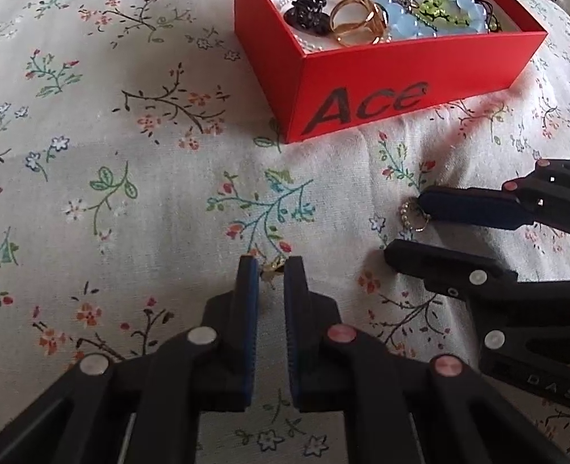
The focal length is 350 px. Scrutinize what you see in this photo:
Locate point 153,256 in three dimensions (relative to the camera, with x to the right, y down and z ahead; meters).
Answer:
(-0.052, 0.011, 0.133)

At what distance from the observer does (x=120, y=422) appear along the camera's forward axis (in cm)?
6.5

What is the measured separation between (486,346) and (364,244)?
2.85 inches

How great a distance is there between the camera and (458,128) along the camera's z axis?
0.576 feet

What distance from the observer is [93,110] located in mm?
144

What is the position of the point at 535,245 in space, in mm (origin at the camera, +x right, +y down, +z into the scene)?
(137, 13, 156)

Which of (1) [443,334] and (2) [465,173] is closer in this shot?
(1) [443,334]

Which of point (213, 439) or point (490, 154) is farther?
point (490, 154)

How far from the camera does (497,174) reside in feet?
0.562

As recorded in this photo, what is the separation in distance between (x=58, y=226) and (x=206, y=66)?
4.42 inches

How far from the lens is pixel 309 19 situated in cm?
14.0

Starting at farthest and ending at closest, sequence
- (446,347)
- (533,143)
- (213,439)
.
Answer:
(533,143) → (446,347) → (213,439)

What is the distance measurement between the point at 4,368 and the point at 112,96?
13.8cm

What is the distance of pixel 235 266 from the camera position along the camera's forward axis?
13.7 cm

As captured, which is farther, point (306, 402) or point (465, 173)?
point (465, 173)

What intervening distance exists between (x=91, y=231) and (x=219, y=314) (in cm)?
7.5

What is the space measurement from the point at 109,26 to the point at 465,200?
0.224m

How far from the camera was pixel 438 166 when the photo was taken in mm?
167

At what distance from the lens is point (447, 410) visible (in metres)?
0.059

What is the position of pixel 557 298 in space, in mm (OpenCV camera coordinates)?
(88, 25, 87)

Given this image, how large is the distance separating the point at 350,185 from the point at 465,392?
4.39 inches

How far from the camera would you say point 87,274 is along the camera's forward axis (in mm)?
124

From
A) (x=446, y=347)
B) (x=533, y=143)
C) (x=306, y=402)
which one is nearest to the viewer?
(x=306, y=402)
